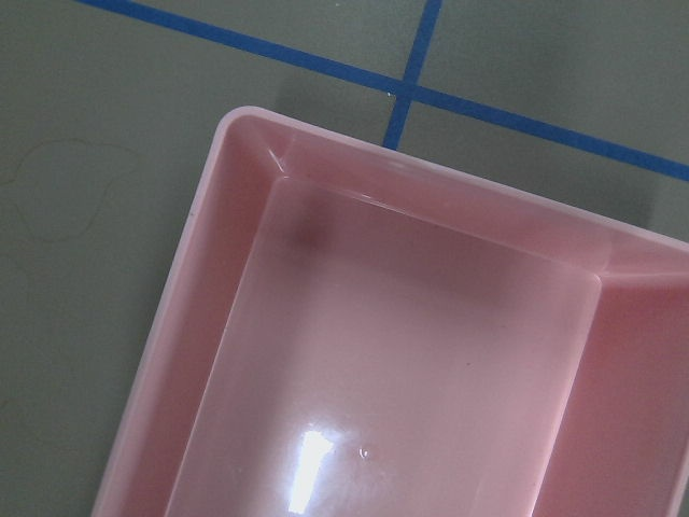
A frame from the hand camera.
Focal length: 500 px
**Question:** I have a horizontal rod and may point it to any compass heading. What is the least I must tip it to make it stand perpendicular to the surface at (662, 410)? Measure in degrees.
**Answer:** 4

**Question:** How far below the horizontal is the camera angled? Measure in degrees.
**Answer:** 89

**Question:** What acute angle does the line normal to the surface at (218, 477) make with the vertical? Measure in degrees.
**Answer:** 1

